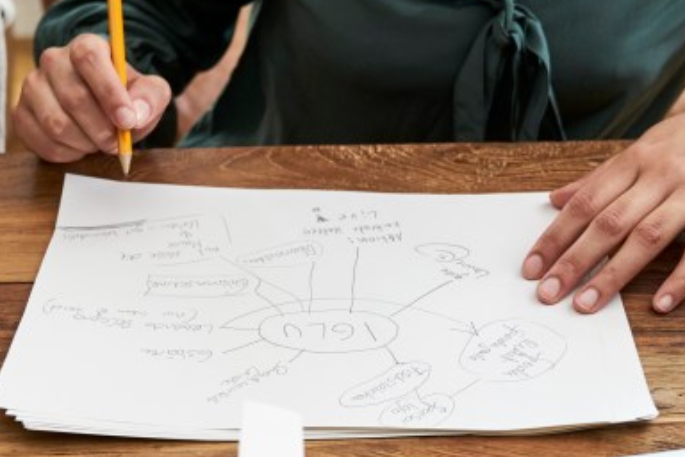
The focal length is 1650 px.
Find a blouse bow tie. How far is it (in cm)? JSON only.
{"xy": [507, 81], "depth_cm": 98.9}
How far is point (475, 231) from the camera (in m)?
0.849
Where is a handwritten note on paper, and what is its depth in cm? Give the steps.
Pixel: (304, 318)
Edges: (31, 307), (628, 334)
Size in pixels = √((628 − 31)² + (334 − 307)²) = 598 px
Real size ≈ 28.7 cm
Distance from the camera = focal length × real size / size in pixels = 1650 × 28.7 / 598 = 79.2 cm
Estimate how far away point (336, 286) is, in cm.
81.0
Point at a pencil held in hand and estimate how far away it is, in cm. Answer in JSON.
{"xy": [113, 11], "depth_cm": 85.9}
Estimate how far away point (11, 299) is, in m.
0.814
